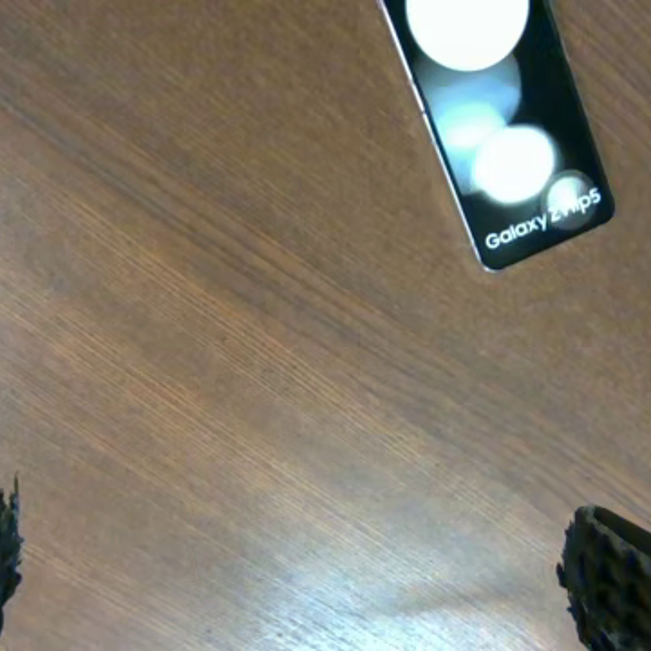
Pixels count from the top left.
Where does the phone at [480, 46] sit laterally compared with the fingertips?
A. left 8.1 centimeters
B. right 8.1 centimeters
B.

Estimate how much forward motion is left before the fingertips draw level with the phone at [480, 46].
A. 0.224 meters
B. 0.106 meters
A.

